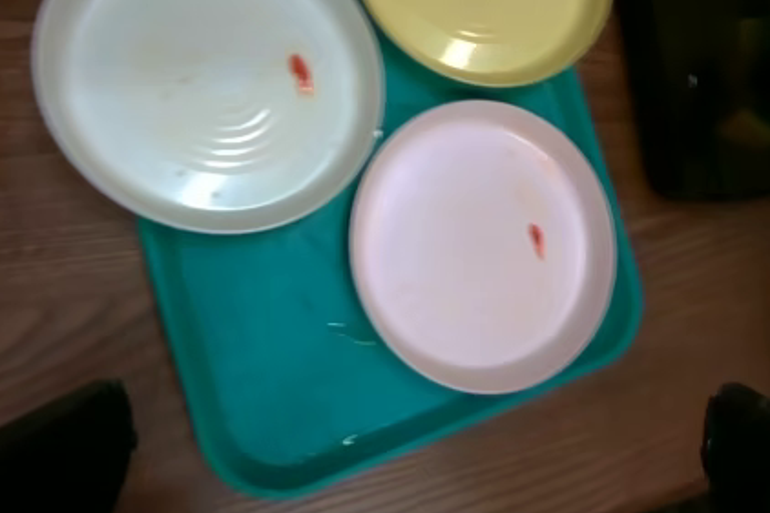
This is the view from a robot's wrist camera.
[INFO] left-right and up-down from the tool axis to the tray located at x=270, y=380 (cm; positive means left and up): +8.3, -17.0
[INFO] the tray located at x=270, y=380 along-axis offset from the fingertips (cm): 18.7
